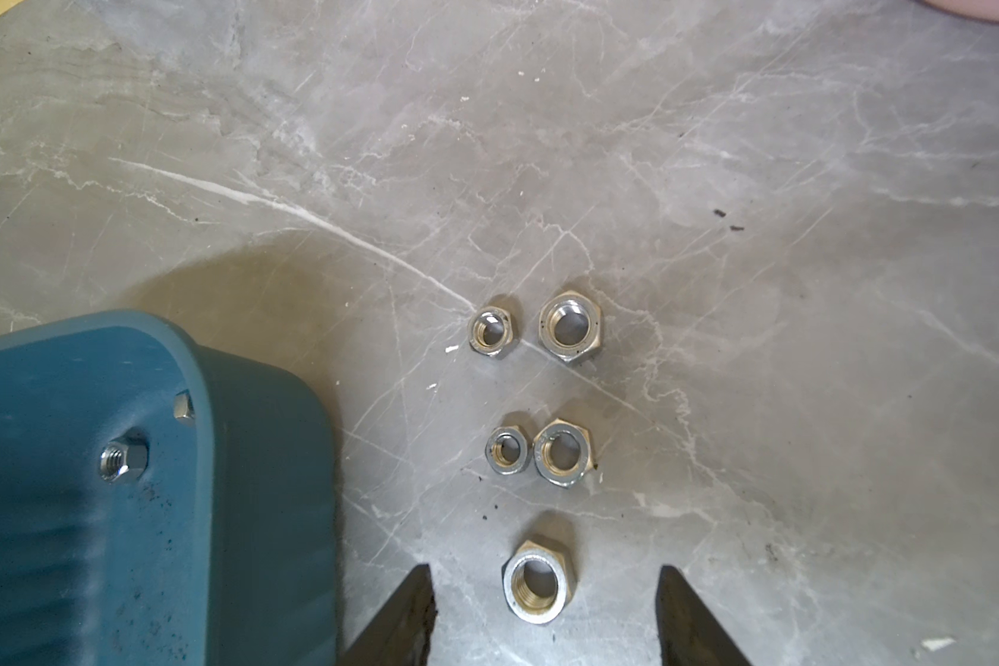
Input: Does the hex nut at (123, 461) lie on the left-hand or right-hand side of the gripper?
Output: Left, that's it.
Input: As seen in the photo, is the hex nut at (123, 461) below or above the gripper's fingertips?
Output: In the photo, the hex nut at (123, 461) is above the gripper's fingertips.
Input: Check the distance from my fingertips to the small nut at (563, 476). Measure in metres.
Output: About 0.05 m from the small nut at (563, 476).
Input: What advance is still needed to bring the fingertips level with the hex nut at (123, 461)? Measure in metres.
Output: About 0.09 m, forward only.
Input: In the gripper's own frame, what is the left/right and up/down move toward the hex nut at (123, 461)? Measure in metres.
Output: Go 0.20 m to the left and 0.04 m down.
